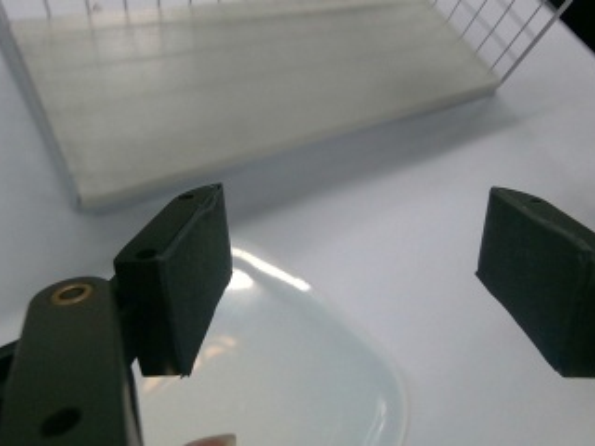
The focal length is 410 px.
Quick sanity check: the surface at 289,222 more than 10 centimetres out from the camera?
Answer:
Yes.
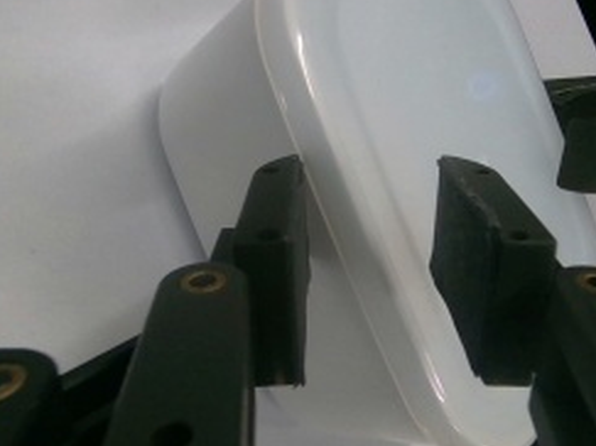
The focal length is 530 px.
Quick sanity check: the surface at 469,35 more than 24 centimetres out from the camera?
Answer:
No.
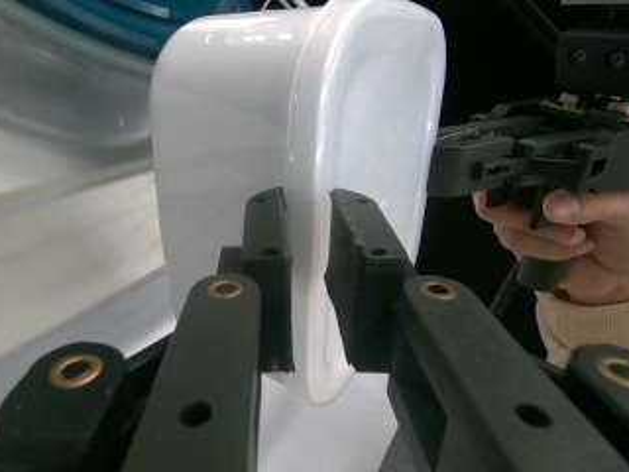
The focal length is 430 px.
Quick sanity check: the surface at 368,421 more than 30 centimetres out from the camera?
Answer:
Yes.
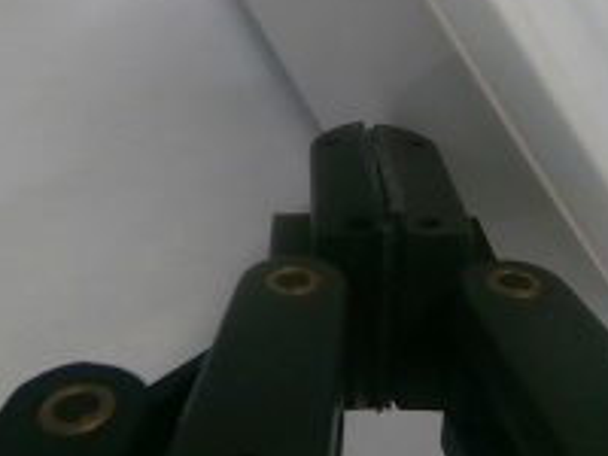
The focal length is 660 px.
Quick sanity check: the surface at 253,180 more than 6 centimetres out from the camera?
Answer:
Yes.
